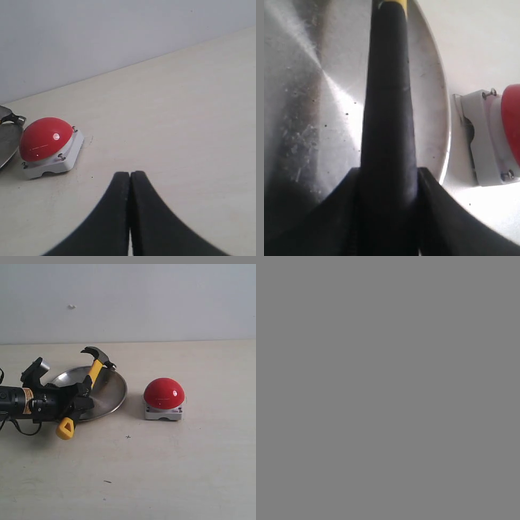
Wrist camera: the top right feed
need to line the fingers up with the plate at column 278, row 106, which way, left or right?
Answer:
Left, as far as I can tell.
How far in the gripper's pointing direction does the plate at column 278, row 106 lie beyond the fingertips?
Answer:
2.0 centimeters.
